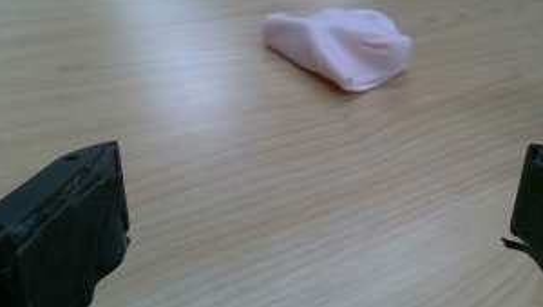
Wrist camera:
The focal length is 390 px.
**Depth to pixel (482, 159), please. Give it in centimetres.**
Its depth is about 21.9 cm.

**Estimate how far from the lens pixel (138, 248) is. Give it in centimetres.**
Estimated at 16.0 cm.

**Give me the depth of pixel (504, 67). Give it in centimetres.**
It's about 29.8 cm away.

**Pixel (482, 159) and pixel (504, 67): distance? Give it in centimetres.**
Straight line: 12.2 cm.

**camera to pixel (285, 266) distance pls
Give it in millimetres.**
161 mm from the camera.

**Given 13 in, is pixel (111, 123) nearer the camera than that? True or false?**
True

